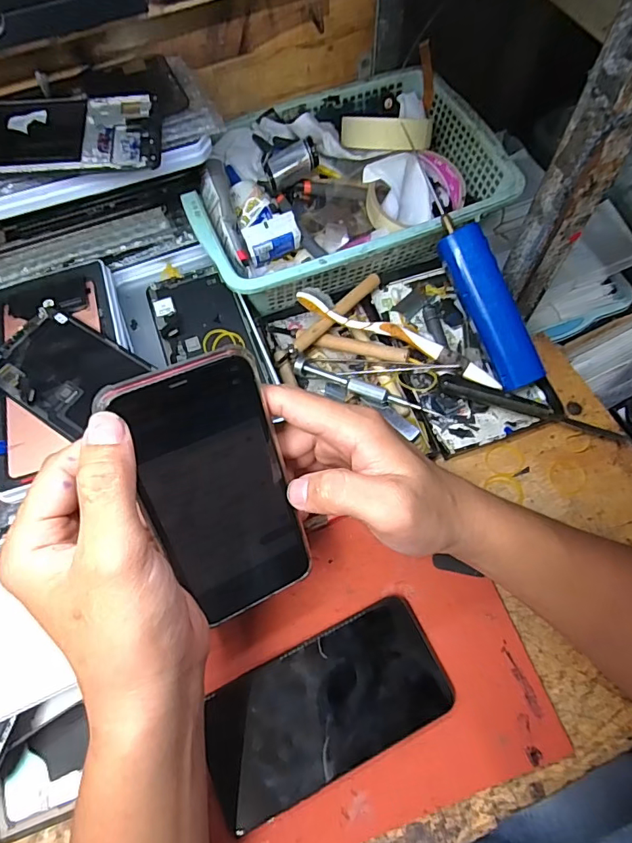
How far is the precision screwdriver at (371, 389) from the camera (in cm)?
39.0
